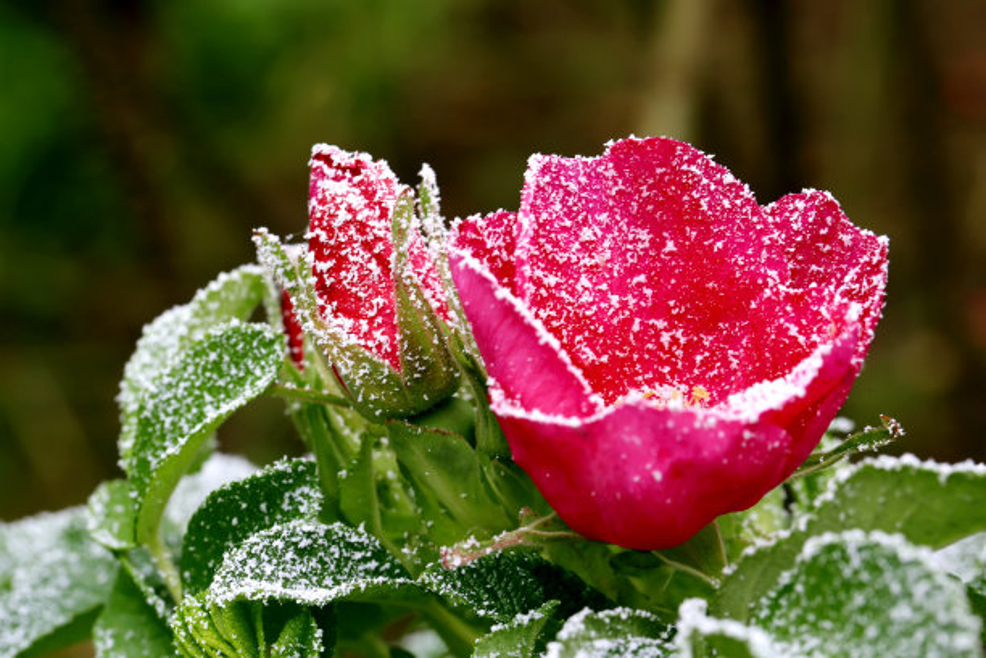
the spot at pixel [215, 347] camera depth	25.9 cm
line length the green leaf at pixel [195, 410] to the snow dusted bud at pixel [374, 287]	3.6 cm
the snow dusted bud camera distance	23.9 cm
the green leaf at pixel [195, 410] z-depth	25.7 cm
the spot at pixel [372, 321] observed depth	23.9 cm
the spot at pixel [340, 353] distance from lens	23.4 cm
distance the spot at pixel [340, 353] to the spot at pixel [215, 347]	3.2 cm
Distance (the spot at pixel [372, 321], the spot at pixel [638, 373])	3.7 cm
